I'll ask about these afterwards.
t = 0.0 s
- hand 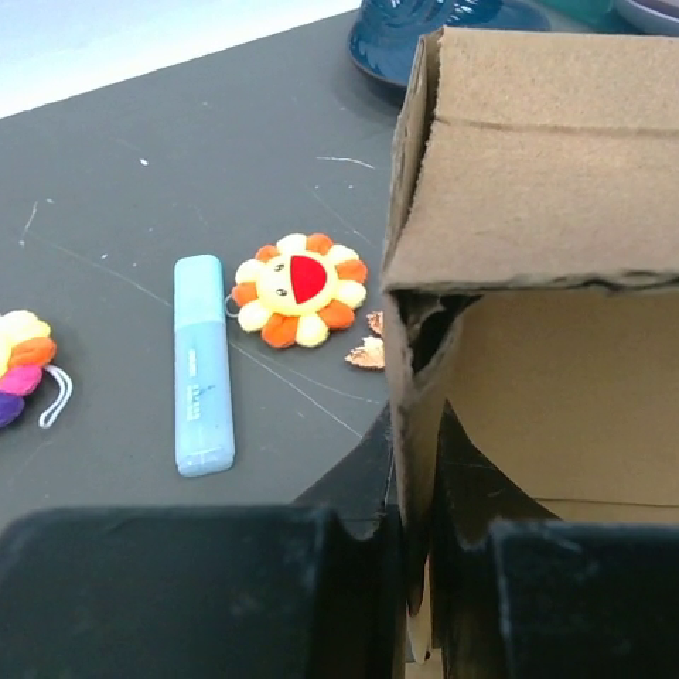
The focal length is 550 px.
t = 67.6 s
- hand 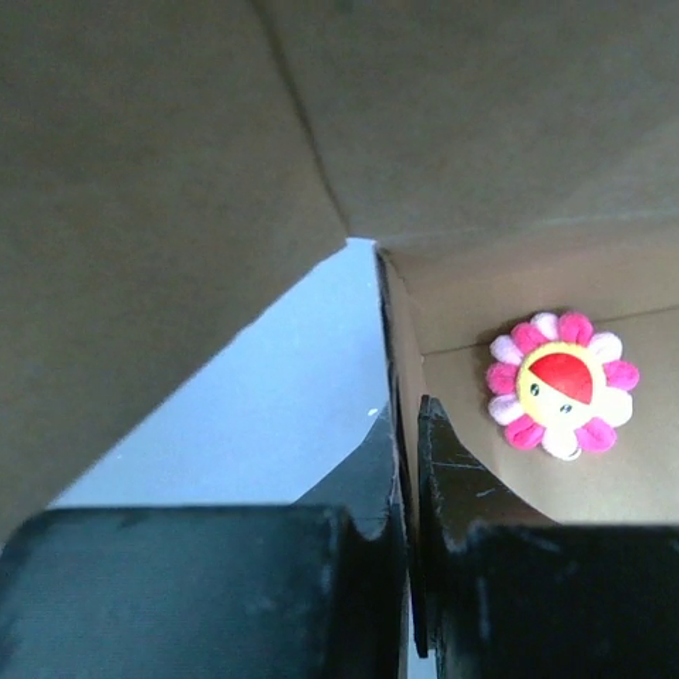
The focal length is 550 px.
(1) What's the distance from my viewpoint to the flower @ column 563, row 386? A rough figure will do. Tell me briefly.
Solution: 24 centimetres from the camera.
